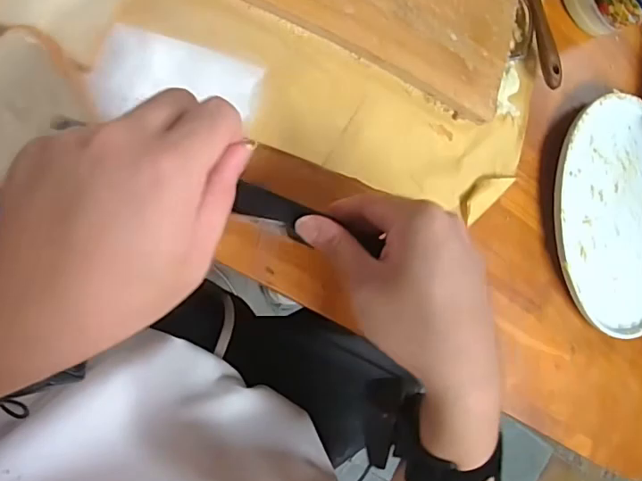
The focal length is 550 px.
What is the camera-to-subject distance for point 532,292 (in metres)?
0.48

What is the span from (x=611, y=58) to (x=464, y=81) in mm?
236

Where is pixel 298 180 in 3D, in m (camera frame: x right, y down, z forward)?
(-0.016, -0.043, 0.399)

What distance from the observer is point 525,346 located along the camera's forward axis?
47.2 centimetres

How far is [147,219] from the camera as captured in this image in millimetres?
198

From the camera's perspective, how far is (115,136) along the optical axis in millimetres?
201

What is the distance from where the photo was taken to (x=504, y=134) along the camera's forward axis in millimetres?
466

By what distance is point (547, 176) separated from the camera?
48.0 centimetres

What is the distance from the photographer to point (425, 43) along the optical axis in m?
0.42

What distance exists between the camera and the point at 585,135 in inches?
18.98

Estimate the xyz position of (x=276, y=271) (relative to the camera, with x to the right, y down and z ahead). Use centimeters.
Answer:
(-3.3, 2.2, 40.3)

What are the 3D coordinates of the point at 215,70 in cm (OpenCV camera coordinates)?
(-7.1, -12.2, 37.8)

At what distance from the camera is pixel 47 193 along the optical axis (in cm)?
19.9

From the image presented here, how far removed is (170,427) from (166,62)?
0.27m
